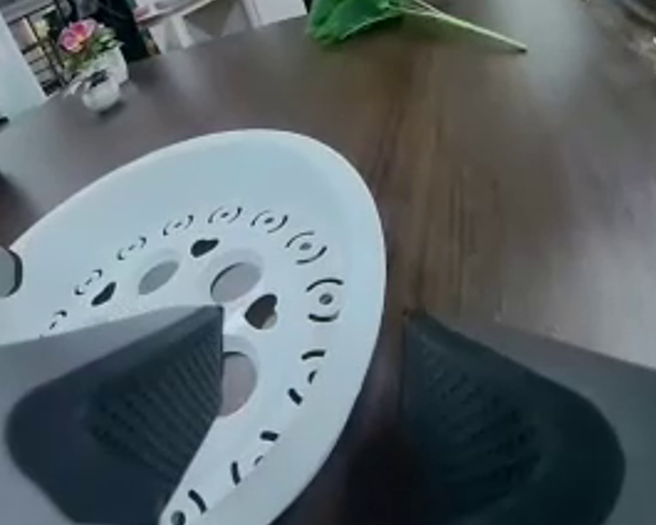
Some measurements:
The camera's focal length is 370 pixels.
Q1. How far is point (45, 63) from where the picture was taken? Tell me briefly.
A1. Close to 4.374 m.

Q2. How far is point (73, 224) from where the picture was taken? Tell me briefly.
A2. Close to 0.165 m.

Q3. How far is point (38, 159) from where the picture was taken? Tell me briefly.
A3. Close to 0.431 m.

